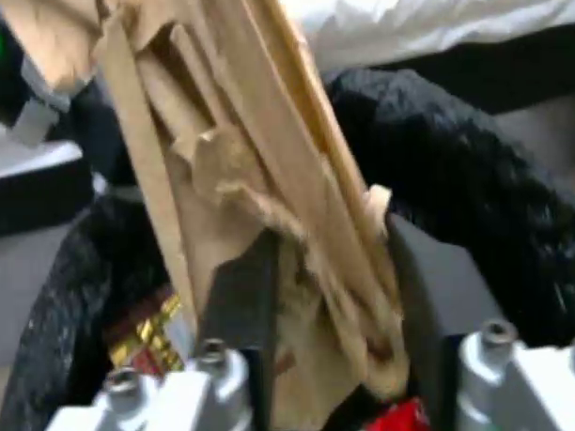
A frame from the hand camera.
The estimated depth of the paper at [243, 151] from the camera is 119 mm.
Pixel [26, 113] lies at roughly 212 mm from the camera.
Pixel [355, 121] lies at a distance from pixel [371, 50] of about 375 mm.
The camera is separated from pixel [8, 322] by 698 mm.
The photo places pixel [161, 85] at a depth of 121 mm.
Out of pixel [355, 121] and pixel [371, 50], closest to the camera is pixel [355, 121].
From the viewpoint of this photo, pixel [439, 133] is 230 mm away.
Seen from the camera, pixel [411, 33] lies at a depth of 613 mm.
